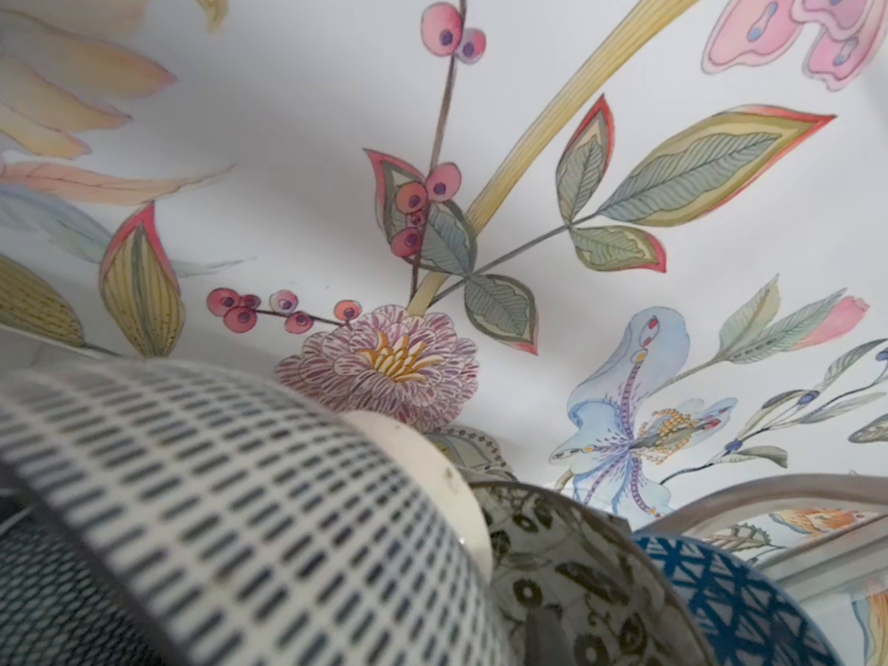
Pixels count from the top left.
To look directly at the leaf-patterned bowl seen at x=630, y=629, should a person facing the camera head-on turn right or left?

left

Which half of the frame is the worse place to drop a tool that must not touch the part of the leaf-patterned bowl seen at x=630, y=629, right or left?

right

